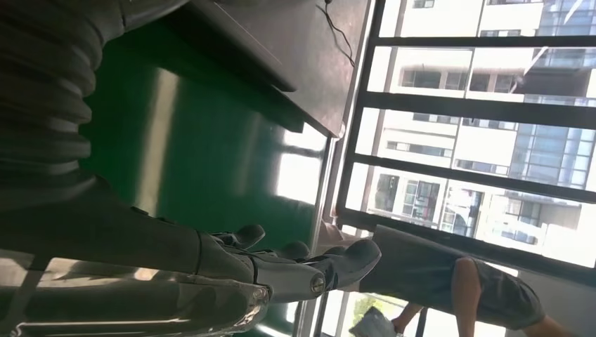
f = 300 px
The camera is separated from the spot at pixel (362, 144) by 7.3 feet.
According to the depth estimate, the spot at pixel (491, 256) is 6.3 feet from the camera.
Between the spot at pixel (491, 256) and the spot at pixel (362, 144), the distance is 3.7 feet.
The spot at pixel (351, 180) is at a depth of 7.3 feet.
